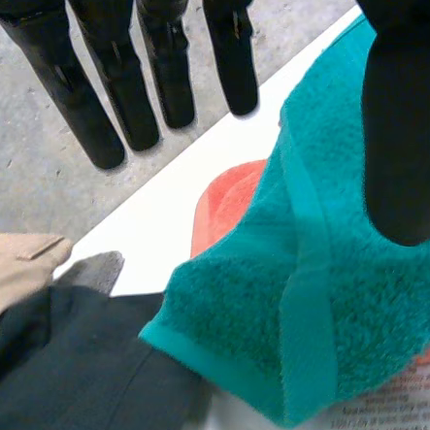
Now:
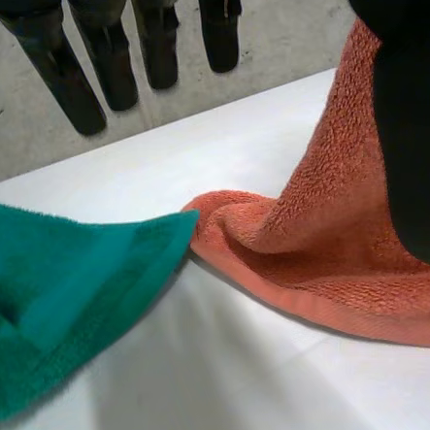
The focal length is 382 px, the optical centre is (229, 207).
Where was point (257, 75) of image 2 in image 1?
[275, 50]
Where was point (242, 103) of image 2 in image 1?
[272, 81]
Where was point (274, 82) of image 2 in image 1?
[293, 52]
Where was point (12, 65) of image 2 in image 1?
[53, 125]
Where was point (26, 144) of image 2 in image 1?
[90, 195]
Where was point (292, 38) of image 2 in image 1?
[294, 2]
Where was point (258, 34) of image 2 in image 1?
[262, 11]
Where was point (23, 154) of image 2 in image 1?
[91, 206]
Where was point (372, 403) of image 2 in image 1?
out of view
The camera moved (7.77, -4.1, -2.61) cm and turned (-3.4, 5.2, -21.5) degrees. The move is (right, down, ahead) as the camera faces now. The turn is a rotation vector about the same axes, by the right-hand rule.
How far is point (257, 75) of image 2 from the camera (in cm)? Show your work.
Match in image 1: (275, 50)
Lens distortion: small
Without the rotation = (275, 50) rotated by (3.4, -5.2, 21.5) degrees = (301, 48)
Parallax in x = 301 - 257 = 44 px
Pixels from centre = 301 - 229 = 72 px
Depth = (focal length * move right - pixels from centre * move ahead) / parallax = (382 * 7.77 - 72 * (-2.61)) / 44 = (2968.14 - (-187.92)) / 44 = 3156.06 / 44 = 71.7 cm
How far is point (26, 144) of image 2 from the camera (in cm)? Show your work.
Match in image 1: (90, 195)
Lens distortion: small
Without the rotation = (90, 195) rotated by (3.4, -5.2, 21.5) degrees = (68, 113)
Parallax in x = 68 - 26 = 42 px
Pixels from centre = 68 - 229 = -161 px
Depth = (focal length * move right - pixels from centre * move ahead) / parallax = (382 * 7.77 - (-161) * (-2.61)) / 42 = (2968.14 - 420.21) / 42 = 2547.93 / 42 = 60.7 cm
